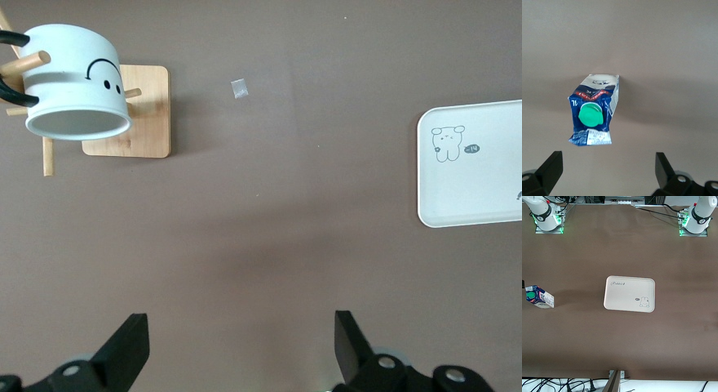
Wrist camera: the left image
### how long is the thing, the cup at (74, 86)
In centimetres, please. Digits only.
12.0

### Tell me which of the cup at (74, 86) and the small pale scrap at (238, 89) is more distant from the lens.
small pale scrap

